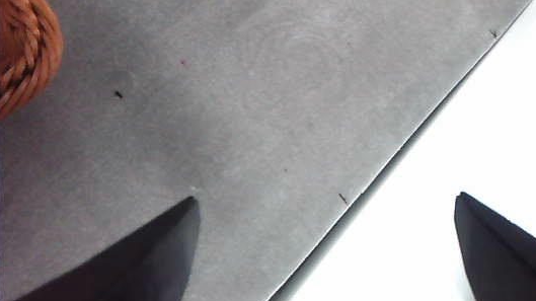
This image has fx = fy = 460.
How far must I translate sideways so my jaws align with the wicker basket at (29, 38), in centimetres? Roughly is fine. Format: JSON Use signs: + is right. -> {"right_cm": -13}
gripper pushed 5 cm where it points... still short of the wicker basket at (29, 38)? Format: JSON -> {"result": true}
